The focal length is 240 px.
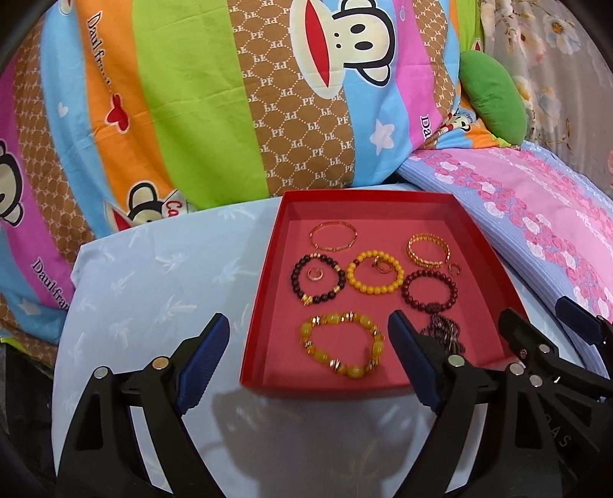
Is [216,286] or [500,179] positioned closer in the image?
[216,286]

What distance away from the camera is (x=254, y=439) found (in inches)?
5.34

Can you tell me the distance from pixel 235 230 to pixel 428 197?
272 millimetres

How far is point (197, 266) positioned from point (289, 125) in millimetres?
227

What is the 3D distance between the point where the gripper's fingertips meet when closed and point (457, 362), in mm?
85

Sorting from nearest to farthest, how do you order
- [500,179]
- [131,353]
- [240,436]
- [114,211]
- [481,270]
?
[240,436] → [131,353] → [481,270] → [114,211] → [500,179]

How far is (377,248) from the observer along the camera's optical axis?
280 millimetres

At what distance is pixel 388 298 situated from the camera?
0.741ft

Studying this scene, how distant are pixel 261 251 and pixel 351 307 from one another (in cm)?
13.1

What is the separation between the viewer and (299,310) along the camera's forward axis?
22.3 centimetres

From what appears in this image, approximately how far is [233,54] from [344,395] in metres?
0.392

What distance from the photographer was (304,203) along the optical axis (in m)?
0.311

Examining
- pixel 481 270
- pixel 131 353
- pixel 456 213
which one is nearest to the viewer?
pixel 131 353

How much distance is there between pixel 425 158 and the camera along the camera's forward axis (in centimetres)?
39.5

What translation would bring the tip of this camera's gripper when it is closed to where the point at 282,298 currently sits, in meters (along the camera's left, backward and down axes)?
(0.024, -0.104, 0.016)

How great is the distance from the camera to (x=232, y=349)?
198mm

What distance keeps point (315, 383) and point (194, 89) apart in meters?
0.366

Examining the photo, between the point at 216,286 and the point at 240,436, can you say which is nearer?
the point at 240,436

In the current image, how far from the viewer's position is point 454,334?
17.6 cm

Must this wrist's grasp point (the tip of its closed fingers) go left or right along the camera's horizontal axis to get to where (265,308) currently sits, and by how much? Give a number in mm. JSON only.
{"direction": "left", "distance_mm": 35}

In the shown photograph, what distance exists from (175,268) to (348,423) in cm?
27.0

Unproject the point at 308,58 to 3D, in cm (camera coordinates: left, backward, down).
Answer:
(-0.3, -25.0, -26.5)

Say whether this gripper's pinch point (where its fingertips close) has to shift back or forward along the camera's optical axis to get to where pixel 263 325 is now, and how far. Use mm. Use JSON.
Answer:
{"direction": "forward", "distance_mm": 60}

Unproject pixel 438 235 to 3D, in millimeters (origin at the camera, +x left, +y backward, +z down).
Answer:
(-180, -288, -18)

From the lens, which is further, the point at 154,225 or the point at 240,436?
the point at 154,225

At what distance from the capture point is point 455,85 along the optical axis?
15.81 inches

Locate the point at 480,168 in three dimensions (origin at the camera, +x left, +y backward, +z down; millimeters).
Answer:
(-352, -362, -162)
